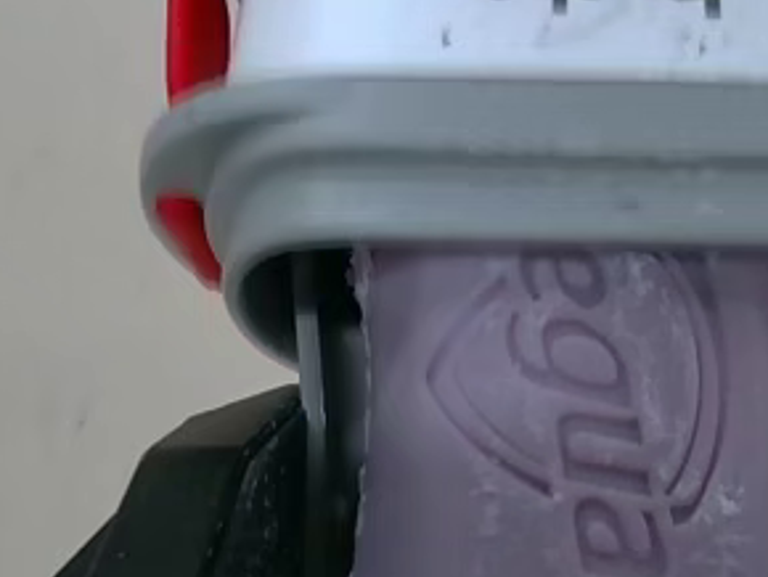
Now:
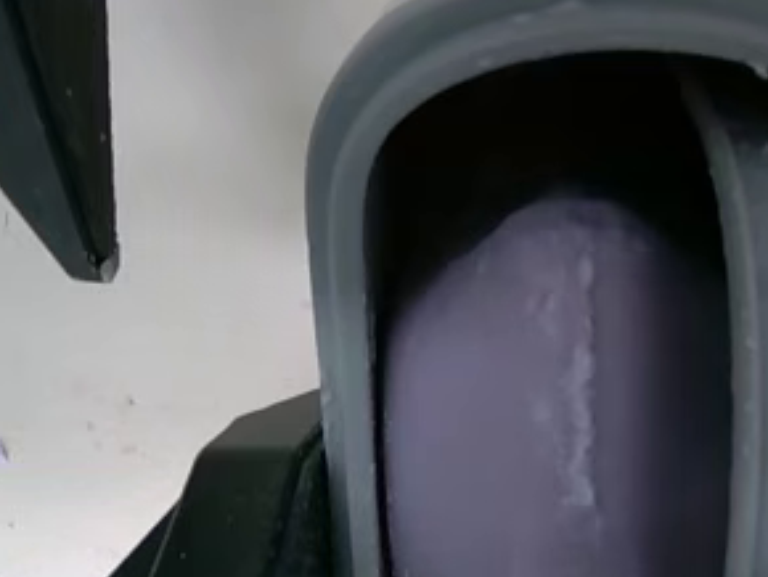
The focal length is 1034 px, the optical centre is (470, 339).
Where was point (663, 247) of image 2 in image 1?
moved
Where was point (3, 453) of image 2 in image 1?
out of view
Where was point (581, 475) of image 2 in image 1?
moved
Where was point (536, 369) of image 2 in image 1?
moved
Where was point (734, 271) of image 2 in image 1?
moved
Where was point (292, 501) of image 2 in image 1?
on the gripper
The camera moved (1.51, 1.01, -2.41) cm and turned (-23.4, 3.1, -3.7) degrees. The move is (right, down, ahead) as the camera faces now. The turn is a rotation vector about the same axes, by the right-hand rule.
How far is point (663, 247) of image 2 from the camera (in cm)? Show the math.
In image 1: it moved, so can't triangulate
Depth ≈ 6.2 cm
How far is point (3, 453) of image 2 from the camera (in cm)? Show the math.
In image 1: out of view, so can't triangulate
Depth ≈ 14.2 cm
